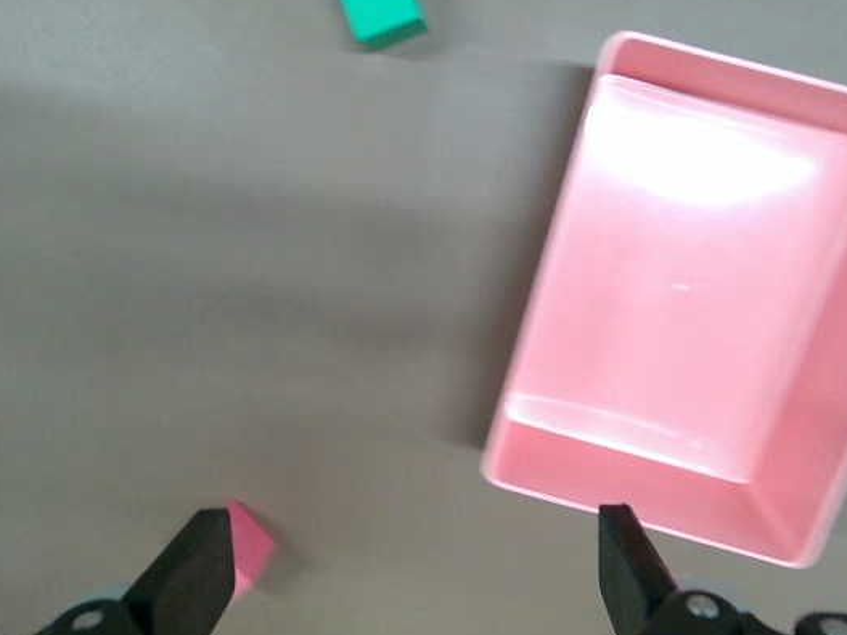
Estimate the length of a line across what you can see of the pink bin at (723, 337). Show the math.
Physical size ≈ 32.4 cm
Edge pixels: (667, 532), (800, 75)
Apparent size = sqrt((800 - 667)^2 + (532 - 75)^2) = 476 px
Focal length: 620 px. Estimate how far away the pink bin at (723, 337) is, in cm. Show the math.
Distance from the camera = focal length * physical size / apparent size = 620 * 32.4 / 476 = 42.2 cm
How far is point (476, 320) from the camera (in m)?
0.53
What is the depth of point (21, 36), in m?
0.52
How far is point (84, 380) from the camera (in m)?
0.58
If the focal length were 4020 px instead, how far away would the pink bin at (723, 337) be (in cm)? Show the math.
Distance from the camera = focal length * physical size / apparent size = 4020 * 32.4 / 476 = 273.6 cm
